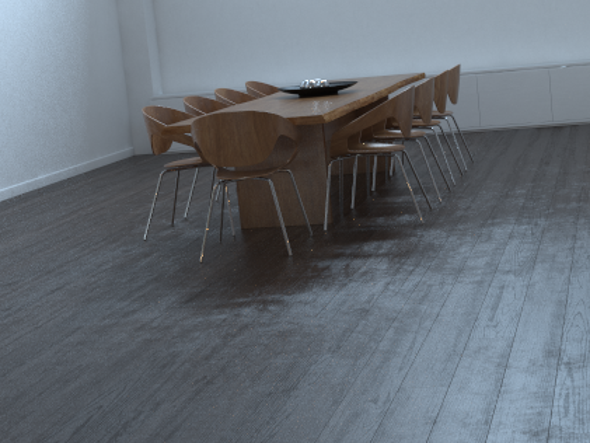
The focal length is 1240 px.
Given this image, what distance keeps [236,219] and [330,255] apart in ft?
5.72

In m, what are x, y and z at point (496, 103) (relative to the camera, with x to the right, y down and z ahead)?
(2.05, -1.20, 12.51)

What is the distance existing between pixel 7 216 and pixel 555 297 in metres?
5.55

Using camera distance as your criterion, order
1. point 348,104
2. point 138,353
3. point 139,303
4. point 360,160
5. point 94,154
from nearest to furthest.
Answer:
1. point 138,353
2. point 139,303
3. point 348,104
4. point 360,160
5. point 94,154

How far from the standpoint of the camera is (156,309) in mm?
5993

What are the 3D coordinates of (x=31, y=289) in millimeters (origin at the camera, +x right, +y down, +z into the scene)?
(-1403, 360, 6796)

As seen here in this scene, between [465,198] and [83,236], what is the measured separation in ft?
8.46

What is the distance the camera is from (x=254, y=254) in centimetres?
713

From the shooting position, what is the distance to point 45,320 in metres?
6.01

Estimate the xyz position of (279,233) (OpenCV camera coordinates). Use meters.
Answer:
(-0.09, 0.07, 7.75)

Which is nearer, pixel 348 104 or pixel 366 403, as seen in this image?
pixel 366 403

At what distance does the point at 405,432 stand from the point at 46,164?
8.34 m

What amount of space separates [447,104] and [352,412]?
28.9 ft

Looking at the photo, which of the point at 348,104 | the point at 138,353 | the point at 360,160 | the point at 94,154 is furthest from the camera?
the point at 94,154

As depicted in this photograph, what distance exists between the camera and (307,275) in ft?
21.0

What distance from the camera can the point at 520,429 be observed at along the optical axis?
3.78 meters

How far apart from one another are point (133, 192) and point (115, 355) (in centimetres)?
535

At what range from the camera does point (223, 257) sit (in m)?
7.15

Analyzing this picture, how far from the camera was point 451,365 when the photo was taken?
454 cm

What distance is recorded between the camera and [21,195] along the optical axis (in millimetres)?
11057

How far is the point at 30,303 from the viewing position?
21.1ft

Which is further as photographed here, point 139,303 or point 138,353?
point 139,303

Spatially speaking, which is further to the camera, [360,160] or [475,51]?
[475,51]
